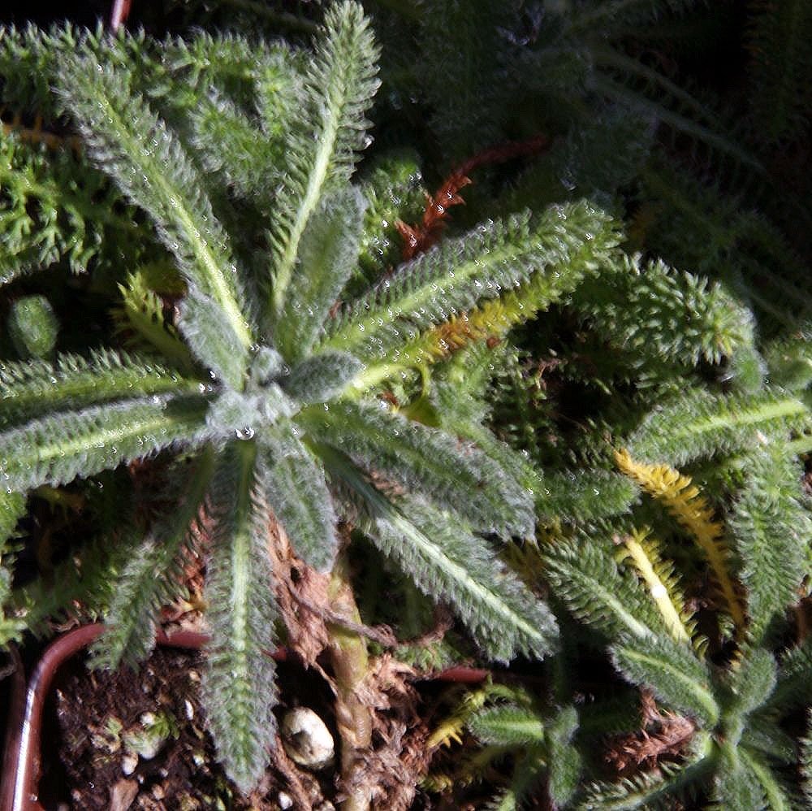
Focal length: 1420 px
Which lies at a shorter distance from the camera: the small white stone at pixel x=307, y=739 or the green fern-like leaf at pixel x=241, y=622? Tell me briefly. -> Closer: the green fern-like leaf
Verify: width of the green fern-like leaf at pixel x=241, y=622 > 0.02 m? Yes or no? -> No
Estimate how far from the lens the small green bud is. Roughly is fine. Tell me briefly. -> 0.17 m or so.
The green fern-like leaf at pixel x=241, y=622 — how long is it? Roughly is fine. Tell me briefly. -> I'd guess 0.04 m.
